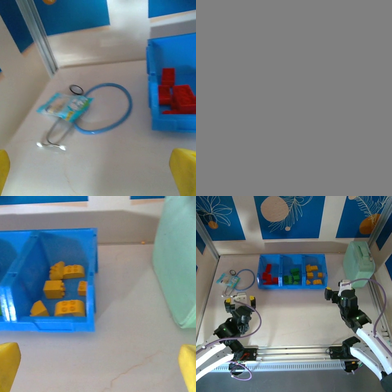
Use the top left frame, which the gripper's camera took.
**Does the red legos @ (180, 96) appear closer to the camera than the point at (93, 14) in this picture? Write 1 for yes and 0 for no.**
1

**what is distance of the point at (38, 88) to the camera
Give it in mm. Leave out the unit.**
594

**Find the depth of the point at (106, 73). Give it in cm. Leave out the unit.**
56.4

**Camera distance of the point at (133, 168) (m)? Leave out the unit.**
0.299

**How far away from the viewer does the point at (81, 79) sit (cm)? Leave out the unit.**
56.5

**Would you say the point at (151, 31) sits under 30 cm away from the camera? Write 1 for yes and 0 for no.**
0

